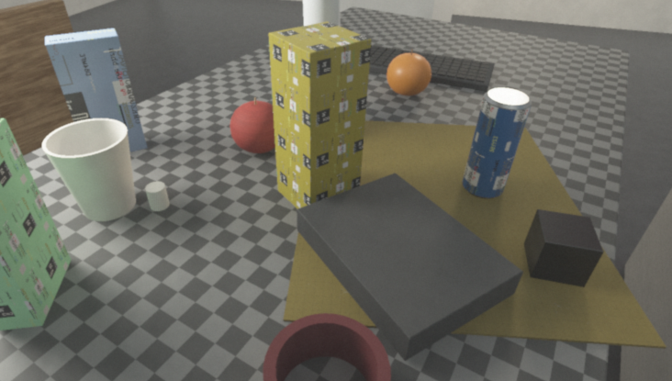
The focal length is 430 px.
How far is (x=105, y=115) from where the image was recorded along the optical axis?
1.927ft

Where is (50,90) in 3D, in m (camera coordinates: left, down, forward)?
(1.096, -0.384, 1.605)

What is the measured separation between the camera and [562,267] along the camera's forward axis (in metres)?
0.443

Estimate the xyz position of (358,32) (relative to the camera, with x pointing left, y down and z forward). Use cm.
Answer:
(-5.9, -41.9, 113.2)

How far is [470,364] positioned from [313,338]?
14.0cm

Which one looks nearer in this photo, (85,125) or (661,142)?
(85,125)

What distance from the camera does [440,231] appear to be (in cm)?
46.2

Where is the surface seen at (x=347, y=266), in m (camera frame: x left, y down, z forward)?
(-0.011, 0.074, 0.418)

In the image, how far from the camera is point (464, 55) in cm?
100.9

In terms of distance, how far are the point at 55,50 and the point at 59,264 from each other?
0.888 ft

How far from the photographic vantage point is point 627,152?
1902 millimetres

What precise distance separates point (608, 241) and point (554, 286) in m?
0.118

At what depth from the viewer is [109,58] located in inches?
21.70

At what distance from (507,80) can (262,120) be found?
56.2 centimetres

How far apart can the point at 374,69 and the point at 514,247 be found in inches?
20.97

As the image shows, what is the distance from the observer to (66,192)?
0.553m

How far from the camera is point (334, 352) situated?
0.376m

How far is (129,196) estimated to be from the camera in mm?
519

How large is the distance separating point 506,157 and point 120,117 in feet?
1.710
